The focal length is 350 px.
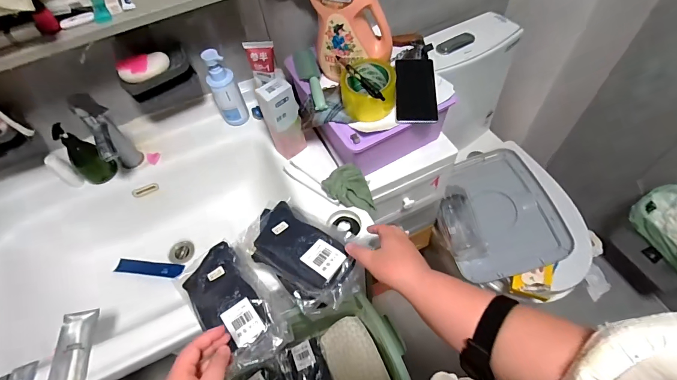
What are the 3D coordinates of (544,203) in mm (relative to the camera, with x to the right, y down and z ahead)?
(532, 35, 902)

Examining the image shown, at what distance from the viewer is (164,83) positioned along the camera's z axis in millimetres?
690

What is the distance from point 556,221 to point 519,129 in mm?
422

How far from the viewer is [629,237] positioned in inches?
47.20

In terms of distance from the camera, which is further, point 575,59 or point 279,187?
point 575,59

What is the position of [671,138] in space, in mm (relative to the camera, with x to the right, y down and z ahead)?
(1105, -170, 1156)

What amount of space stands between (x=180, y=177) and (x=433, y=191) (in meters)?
0.61

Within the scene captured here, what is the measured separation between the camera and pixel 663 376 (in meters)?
0.24

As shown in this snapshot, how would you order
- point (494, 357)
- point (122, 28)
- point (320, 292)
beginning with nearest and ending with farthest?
point (494, 357) → point (320, 292) → point (122, 28)

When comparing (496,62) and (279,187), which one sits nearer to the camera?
(279,187)

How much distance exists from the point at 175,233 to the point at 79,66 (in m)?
0.41

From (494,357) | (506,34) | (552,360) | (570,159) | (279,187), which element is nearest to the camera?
(552,360)

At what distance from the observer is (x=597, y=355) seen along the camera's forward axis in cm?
26.0

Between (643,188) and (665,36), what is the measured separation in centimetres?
49.9

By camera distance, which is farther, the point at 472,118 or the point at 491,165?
the point at 472,118

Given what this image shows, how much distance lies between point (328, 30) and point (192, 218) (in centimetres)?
53.8

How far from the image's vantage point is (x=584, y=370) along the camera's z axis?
26.0 cm

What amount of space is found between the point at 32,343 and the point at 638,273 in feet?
5.90

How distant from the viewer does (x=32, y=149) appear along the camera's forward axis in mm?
697

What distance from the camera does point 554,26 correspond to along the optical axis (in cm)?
89.8

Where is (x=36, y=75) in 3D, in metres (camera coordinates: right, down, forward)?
(-0.595, -0.225, 0.687)

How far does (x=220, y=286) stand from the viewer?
556mm

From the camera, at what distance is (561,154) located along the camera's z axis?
1.39 meters
